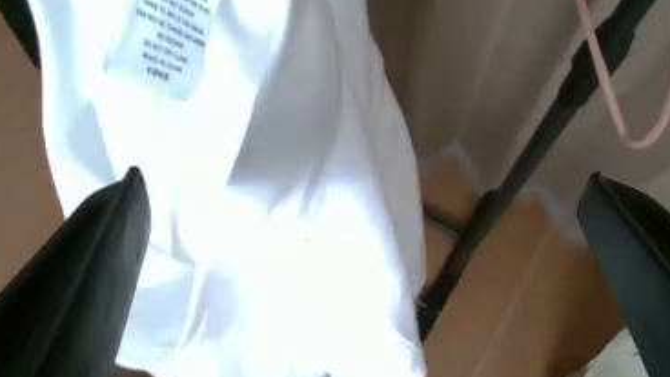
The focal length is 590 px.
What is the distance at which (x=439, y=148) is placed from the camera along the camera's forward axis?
1278 mm

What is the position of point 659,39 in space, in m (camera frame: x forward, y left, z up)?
(0.767, -0.416, 0.189)

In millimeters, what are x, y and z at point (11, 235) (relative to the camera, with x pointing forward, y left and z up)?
(1231, 685, -102)

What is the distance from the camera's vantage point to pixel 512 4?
82.9 centimetres

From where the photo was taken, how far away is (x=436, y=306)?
115.8 cm

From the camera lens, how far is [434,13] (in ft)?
2.78

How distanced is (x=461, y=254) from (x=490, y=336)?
0.723ft

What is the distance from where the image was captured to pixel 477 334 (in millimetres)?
1179

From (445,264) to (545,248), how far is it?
217 millimetres

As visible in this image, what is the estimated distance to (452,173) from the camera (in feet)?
4.28

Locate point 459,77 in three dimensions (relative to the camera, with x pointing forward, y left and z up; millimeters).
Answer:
(1015, -213, 185)

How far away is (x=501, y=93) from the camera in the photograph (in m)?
1.01

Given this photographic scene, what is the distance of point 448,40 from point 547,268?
0.56 metres

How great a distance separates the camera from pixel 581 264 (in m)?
1.22

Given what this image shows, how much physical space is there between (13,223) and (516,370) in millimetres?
1090

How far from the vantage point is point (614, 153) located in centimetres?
98.9
